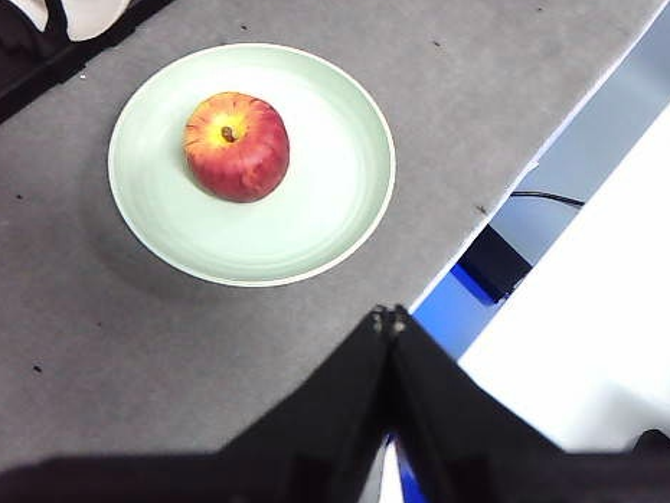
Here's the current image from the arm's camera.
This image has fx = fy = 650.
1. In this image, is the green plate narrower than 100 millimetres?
no
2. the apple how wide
74 millimetres
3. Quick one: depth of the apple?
428 millimetres
